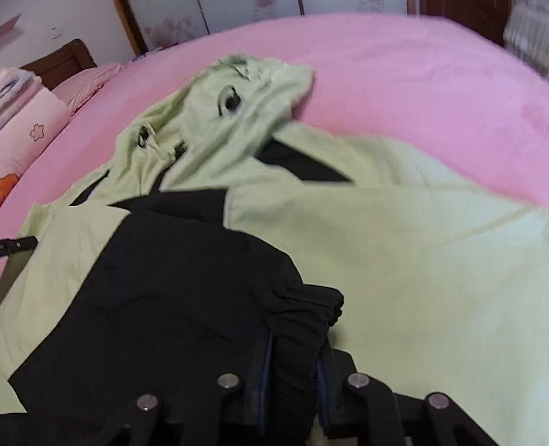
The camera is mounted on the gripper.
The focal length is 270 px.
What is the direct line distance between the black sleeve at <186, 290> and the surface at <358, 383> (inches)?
They're about 4.2 inches apart.
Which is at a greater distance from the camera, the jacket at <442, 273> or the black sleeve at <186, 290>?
The black sleeve lies farther out.
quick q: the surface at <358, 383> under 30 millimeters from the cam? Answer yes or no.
No.
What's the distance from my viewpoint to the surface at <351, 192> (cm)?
Approximately 16.7 centimeters.
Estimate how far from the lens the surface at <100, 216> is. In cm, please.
About 21.0 centimeters from the camera.
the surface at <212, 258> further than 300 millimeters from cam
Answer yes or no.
No.
